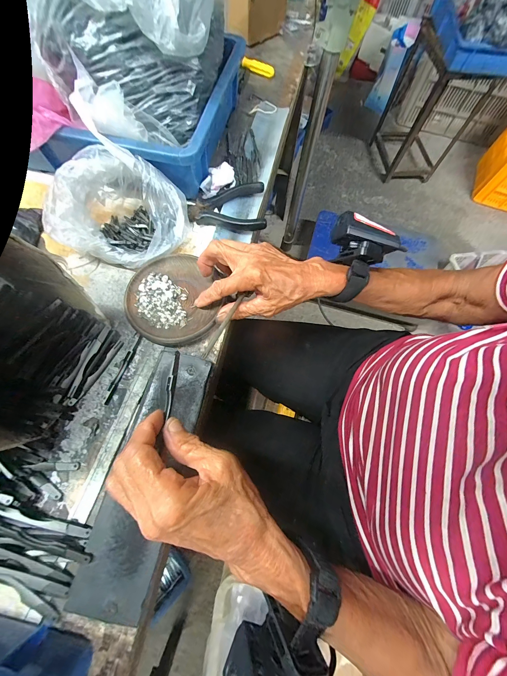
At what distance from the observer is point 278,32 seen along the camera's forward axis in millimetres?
532

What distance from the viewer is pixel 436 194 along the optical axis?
1.30 meters

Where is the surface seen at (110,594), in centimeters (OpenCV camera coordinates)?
(-11.1, 19.8, 19.6)

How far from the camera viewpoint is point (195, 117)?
1.121 feet

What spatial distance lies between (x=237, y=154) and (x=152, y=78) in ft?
0.44

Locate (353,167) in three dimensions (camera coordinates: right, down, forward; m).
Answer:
(0.539, -0.915, 1.362)

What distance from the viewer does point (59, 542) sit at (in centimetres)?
20.7

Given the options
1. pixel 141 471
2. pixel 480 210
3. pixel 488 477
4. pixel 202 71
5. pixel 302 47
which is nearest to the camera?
pixel 141 471

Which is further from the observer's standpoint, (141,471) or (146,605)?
(146,605)

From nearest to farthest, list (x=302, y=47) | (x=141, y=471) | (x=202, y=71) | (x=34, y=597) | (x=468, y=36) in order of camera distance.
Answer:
(x=141, y=471)
(x=34, y=597)
(x=202, y=71)
(x=302, y=47)
(x=468, y=36)

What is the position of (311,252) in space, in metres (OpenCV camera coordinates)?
(0.231, -0.339, 1.012)

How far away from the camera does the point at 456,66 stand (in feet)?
2.77

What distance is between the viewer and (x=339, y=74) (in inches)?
67.24

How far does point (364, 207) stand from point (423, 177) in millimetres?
329

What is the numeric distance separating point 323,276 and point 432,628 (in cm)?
31.0

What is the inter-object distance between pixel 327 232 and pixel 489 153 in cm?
97.8

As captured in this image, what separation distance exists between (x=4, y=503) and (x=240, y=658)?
0.21 metres

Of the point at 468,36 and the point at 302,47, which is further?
the point at 468,36

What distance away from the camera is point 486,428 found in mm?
186

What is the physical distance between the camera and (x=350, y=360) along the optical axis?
37.3cm

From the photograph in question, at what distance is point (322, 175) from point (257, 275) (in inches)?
55.13

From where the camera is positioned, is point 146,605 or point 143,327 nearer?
point 146,605

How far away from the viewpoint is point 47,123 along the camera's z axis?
28.7 centimetres
